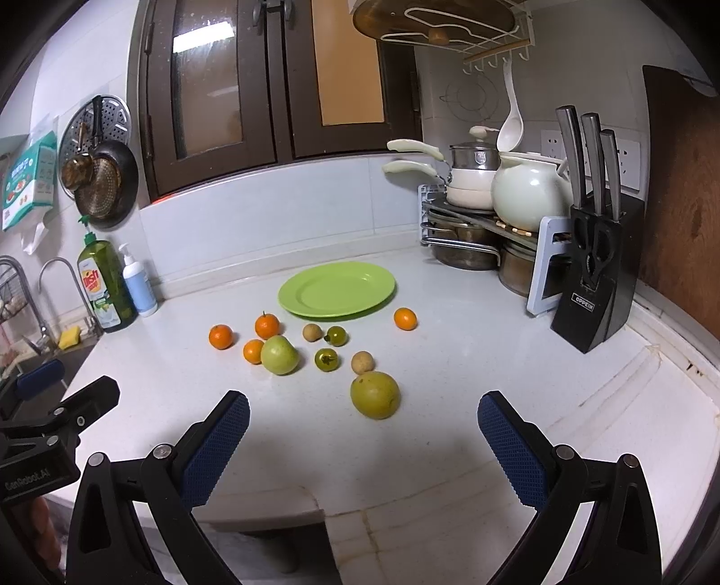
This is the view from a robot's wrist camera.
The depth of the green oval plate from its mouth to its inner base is 0.6 inches.
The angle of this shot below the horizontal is 27°.
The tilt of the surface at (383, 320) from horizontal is 0°.
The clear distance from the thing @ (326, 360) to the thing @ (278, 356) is 0.9 inches.
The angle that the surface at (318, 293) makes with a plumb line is 88°.
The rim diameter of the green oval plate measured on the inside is 7.4 inches.
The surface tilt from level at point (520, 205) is 82°.
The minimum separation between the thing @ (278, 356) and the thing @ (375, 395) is 3.7 inches.
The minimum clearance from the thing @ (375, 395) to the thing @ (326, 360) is 2.7 inches.
